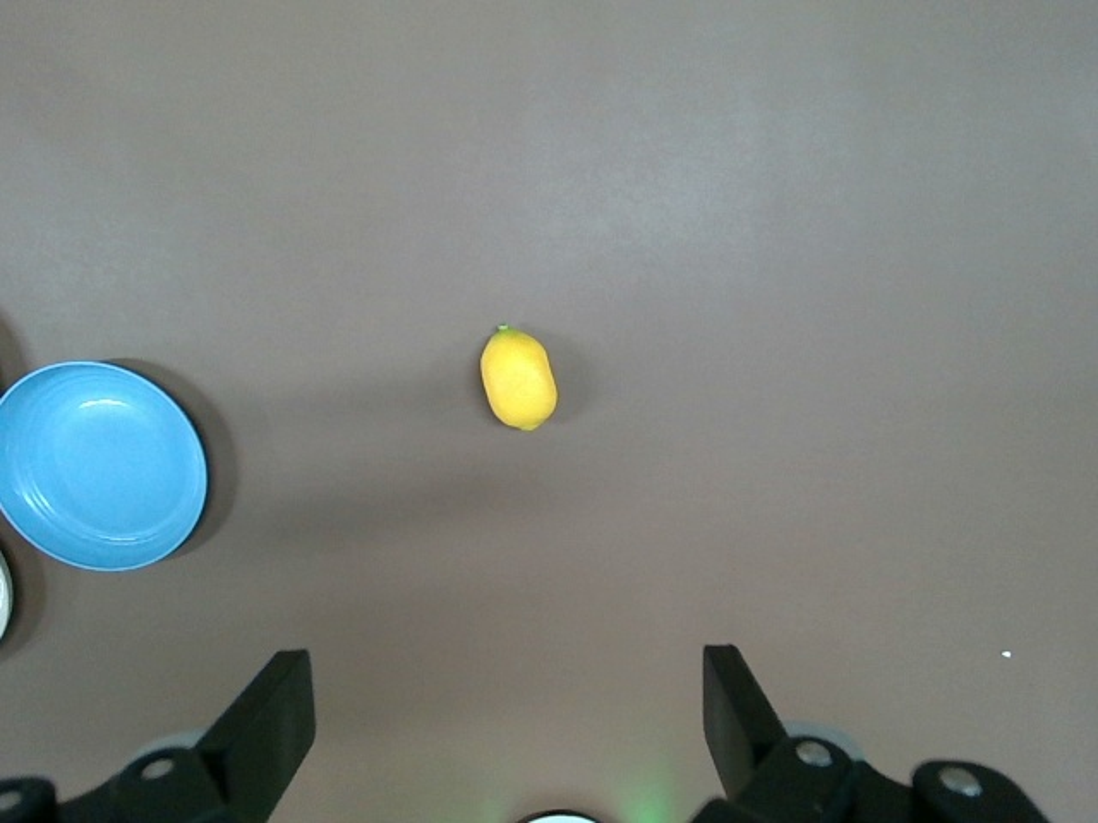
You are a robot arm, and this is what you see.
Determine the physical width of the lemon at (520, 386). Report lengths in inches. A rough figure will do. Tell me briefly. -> To grasp the lemon at (520, 386), the gripper must open about 2 in.
